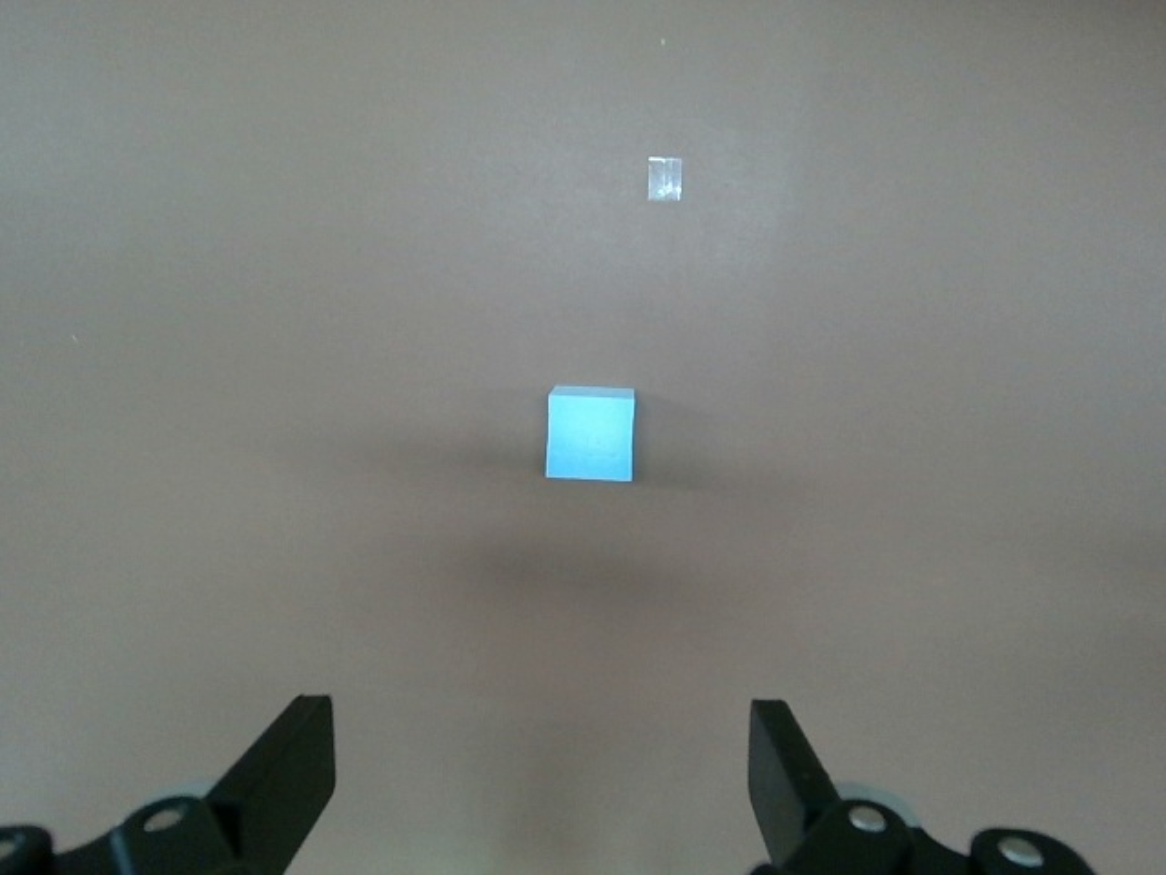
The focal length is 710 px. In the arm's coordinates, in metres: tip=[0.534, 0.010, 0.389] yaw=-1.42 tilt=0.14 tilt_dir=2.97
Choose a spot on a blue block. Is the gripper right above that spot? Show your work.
Blue block: at (589, 418)
Where the gripper would land: (595, 427)
Gap right in the image ≈ -0.004 m
Gap up in the image ≈ 0.007 m
Image right, in the arm's axes = (cos(yaw), sin(yaw)) = (cos(-1.42), sin(-1.42)) = (0.150, -0.989)
Image up, in the arm's axes = (-sin(yaw), cos(yaw)) = (0.989, 0.150)
Move = gap right · image right + gap up · image up = -0.004 · (0.150, -0.989) + 0.007 · (0.989, 0.150) = (0.006, 0.005) m
Goal = tip + move = (0.534, 0.010) + (0.006, 0.005) = (0.540, 0.015) m
Length of the move = √(0.006² + 0.005²) = 0.008 m
Lined up (within 0.02 m)? 0.008 < 0.02, so yes
